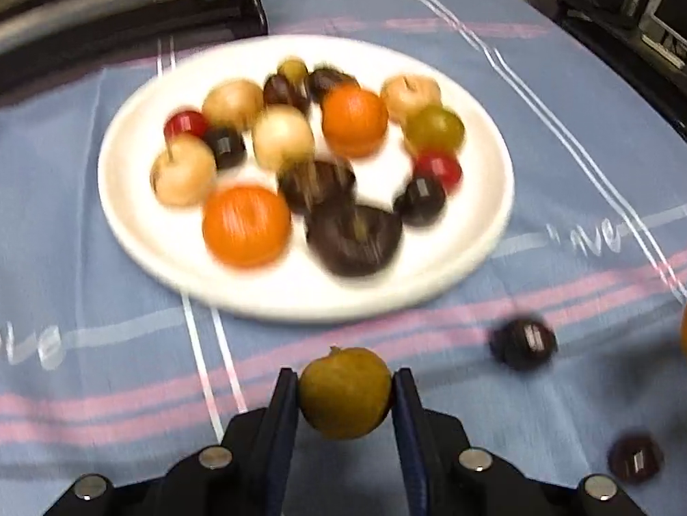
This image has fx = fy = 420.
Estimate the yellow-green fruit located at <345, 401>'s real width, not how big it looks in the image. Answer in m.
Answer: roughly 0.026 metres
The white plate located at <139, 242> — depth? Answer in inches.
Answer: The depth is 7.3 inches.
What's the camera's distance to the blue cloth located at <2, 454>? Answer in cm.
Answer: Around 14.0 centimetres.
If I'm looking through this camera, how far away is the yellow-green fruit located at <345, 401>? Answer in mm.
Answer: Around 110 millimetres.
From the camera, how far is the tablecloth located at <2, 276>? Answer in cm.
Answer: Looks like 19.5 centimetres.
